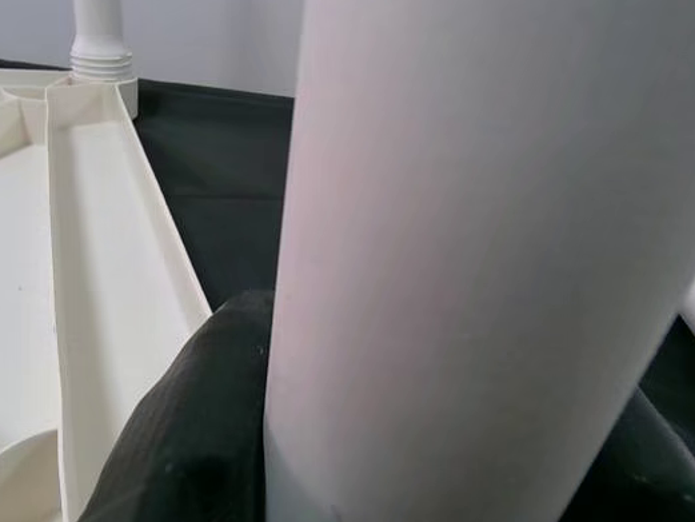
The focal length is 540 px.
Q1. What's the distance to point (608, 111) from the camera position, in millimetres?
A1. 45 mm

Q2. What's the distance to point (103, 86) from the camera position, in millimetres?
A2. 408 mm

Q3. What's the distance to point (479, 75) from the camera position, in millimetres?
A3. 44 mm

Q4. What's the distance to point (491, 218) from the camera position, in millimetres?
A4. 49 mm

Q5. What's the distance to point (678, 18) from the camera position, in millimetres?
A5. 42 mm

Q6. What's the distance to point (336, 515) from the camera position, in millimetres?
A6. 56 mm

